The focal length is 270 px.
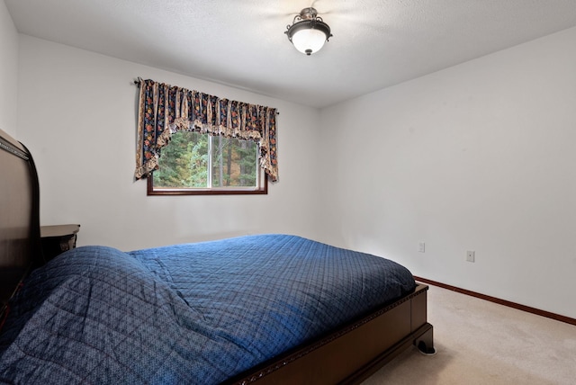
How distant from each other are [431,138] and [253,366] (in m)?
3.00

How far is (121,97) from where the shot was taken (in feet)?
8.94

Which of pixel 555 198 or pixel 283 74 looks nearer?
pixel 555 198

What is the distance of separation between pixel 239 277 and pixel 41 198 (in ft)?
7.24

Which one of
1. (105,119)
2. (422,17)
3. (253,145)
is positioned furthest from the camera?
(253,145)

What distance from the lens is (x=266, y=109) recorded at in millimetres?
3697

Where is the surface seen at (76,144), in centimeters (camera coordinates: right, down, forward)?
(-199, -45, 252)

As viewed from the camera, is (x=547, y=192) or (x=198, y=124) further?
(x=198, y=124)

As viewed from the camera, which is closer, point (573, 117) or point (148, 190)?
point (573, 117)

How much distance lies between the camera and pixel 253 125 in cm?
357

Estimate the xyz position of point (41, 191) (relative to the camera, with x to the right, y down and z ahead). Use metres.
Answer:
(-2.19, -0.01, 2.37)

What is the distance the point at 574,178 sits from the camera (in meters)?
2.16

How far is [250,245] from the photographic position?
2.14 metres

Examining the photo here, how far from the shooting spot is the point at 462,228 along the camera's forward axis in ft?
9.17

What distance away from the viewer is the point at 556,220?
2.24 metres

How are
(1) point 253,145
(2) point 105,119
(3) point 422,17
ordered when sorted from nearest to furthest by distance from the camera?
(3) point 422,17 → (2) point 105,119 → (1) point 253,145

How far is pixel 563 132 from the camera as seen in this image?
221 cm

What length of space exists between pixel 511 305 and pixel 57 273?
3316 mm

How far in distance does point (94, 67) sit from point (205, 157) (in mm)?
1381

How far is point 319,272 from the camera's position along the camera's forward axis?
1.46 m

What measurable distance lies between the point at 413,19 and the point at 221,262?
2295mm

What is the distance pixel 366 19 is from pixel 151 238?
114 inches

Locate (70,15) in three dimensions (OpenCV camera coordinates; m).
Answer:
(-1.67, -1.36, 2.04)
